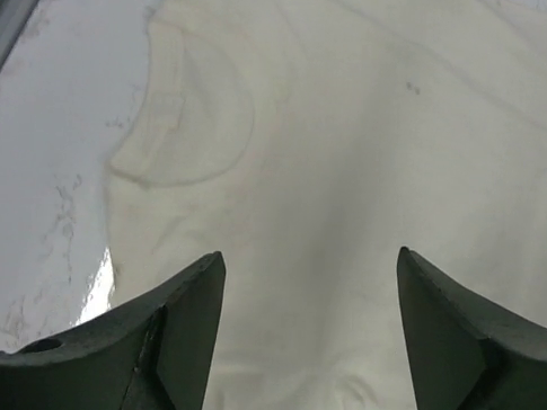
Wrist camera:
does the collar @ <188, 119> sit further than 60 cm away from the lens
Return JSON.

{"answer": false}

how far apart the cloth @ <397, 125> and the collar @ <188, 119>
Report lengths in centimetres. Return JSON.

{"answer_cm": 21.0}

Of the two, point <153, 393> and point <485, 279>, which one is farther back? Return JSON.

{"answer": "point <485, 279>"}

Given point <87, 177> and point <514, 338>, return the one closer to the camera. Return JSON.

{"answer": "point <514, 338>"}

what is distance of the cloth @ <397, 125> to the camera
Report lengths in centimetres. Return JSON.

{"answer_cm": 45.1}

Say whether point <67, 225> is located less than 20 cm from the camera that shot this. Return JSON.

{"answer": false}

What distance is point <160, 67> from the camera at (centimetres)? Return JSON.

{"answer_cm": 40.6}

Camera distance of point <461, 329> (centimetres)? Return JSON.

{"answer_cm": 8.2}

